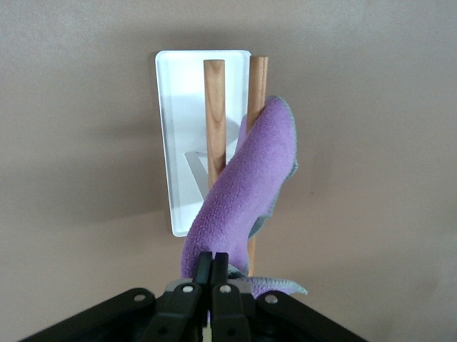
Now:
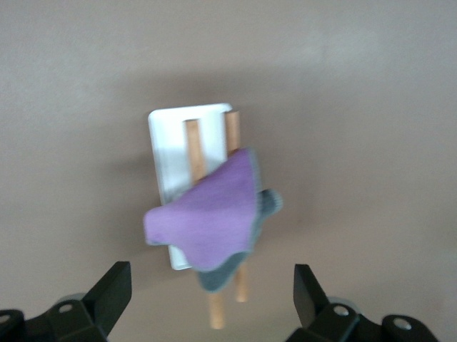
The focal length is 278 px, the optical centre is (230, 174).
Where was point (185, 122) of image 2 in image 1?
[206, 62]
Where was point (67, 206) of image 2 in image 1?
[56, 158]
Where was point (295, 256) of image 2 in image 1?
[304, 228]
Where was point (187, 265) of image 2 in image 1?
[189, 230]
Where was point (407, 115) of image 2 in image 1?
[446, 82]
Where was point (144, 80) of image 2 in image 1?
[151, 10]
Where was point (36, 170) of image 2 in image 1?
[17, 114]
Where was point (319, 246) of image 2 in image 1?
[328, 218]
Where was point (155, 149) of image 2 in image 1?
[161, 96]
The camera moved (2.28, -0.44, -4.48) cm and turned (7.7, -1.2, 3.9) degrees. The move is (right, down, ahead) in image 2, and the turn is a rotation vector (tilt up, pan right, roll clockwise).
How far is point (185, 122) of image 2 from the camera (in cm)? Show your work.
In image 1: (206, 62)
Lens distortion: small
Corrected for the turn = (206, 62) rotated by (-7.7, 1.2, -3.9) degrees = (207, 105)
Parallax in x = 207 - 185 = 22 px
Pixels from centre = 207 - 230 = -23 px
Depth = (focal length * move right - pixels from centre * move ahead) / parallax = (278 * 2.28 - (-23) * (-4.48)) / 22 = (633.84 - 103.04) / 22 = 530.8 / 22 = 24.1 cm
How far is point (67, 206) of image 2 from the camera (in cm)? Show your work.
In image 1: (56, 158)
Lens distortion: small
Corrected for the turn = (56, 158) rotated by (-7.7, 1.2, -3.9) degrees = (64, 207)
Parallax in x = 64 - 67 = -3 px, too small to triangulate
Estimated depth ~ 35.5 cm
